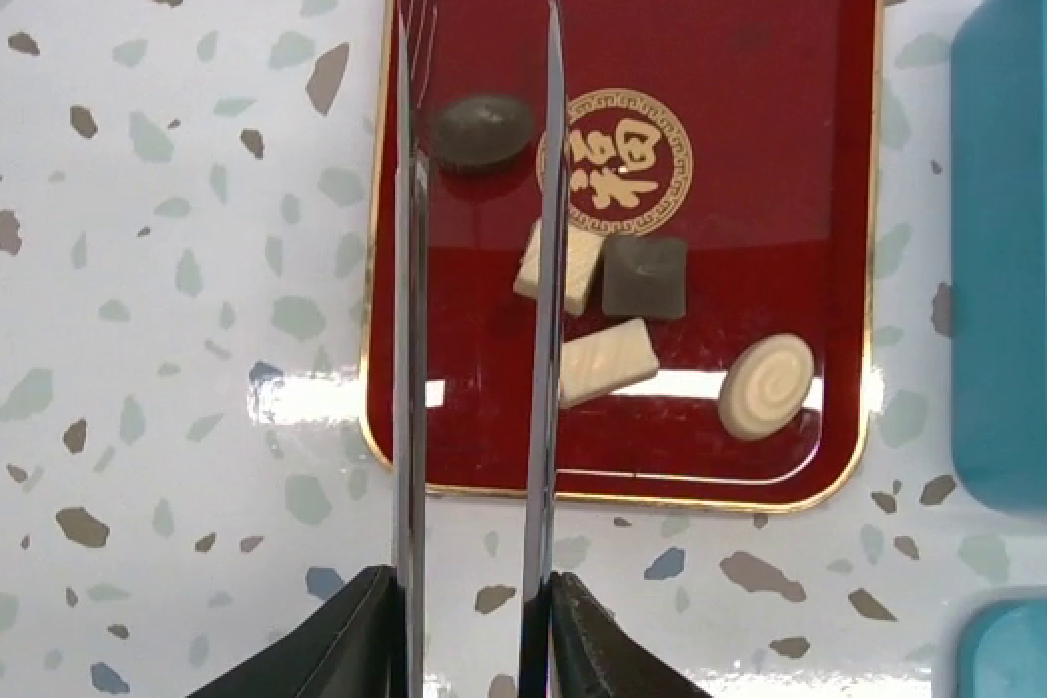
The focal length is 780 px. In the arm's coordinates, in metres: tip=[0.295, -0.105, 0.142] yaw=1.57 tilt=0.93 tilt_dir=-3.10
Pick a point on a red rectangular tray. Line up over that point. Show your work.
Red rectangular tray: pixel (742, 82)
Where the gripper would land: (505, 558)
Error right in the image ~ 0.085 m
Error up in the image ~ 0.170 m
Image right, in the arm's axes = (cos(yaw), sin(yaw)) = (cos(1.57), sin(1.57)) = (0.001, 1.000)
Image up, in the arm's axes = (-sin(yaw), cos(yaw)) = (-1.000, 0.001)
Move = error right * image right + error up * image up = 0.085 * (0.001, 1.000) + 0.170 * (-1.000, 0.001) = (-0.170, 0.085) m
Goal = tip + move = (0.295, -0.105) + (-0.170, 0.085) = (0.125, -0.020) m
Length of the move = sqrt((-0.170)**2 + 0.085**2) = 0.190 m
Lined up before moving (within 0.02 m)? 0.190 >= 0.02, so no
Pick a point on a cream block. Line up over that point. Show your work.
Cream block: pixel (613, 357)
Where the gripper would land: (505, 558)
Error right in the image ~ 0.036 m
Error up in the image ~ 0.067 m
Image right, in the arm's axes = (cos(yaw), sin(yaw)) = (cos(1.57), sin(1.57)) = (0.001, 1.000)
Image up, in the arm's axes = (-sin(yaw), cos(yaw)) = (-1.000, 0.001)
Move = error right * image right + error up * image up = 0.036 * (0.001, 1.000) + 0.067 * (-1.000, 0.001) = (-0.067, 0.036) m
Goal = tip + move = (0.295, -0.105) + (-0.067, 0.036) = (0.228, -0.069) m
Length of the move = sqrt((-0.067)**2 + 0.036**2) = 0.076 m
Lined up before moving (within 0.02 m)? 0.076 >= 0.02, so no
